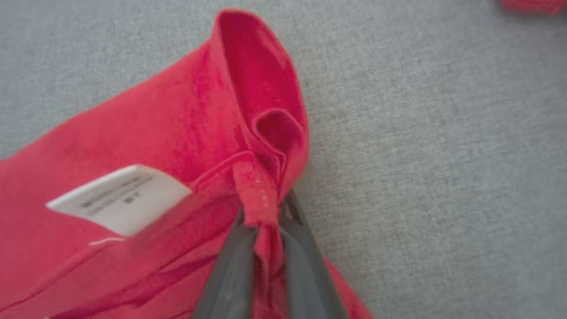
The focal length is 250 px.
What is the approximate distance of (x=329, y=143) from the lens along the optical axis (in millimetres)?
109

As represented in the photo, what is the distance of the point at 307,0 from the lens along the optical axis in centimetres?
13.0

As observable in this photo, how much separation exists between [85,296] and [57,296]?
0.015 meters

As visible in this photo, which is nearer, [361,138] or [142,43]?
[361,138]

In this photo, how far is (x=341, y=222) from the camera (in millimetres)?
101

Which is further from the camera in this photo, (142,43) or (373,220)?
(142,43)

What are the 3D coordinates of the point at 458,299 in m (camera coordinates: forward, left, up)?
(0.090, -0.069, -0.055)

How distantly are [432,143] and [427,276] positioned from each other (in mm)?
54

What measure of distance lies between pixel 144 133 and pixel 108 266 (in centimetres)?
6.4

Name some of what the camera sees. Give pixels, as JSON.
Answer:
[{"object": "white label", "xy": [119, 199]}]

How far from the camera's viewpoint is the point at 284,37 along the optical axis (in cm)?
12.5

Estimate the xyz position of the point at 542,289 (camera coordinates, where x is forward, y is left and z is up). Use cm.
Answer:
(8.8, -10.3, -5.1)

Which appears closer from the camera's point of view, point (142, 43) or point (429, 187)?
point (429, 187)

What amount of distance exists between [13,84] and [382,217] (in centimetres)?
22.0

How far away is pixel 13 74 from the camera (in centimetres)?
14.4

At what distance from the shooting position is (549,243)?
0.091 m

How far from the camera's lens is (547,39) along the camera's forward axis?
4.34 inches

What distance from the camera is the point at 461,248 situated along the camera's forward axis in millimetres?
94
